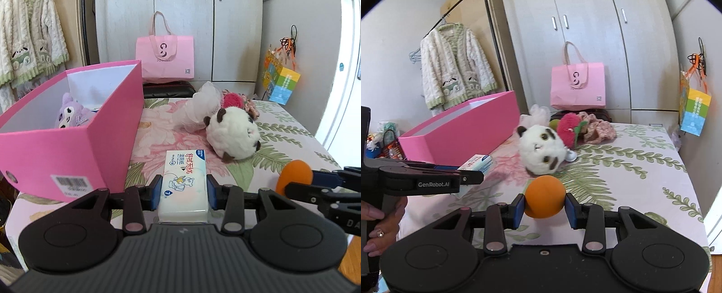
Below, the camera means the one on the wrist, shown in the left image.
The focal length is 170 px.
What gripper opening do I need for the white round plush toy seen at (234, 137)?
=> 7 centimeters or so.
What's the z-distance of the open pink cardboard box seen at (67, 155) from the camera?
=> Its depth is about 12 centimeters.
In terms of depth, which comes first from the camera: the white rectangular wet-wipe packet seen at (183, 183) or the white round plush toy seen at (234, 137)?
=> The white rectangular wet-wipe packet is nearer.
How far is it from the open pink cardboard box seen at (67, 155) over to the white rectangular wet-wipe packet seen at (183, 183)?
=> Straight line: 11 centimeters.
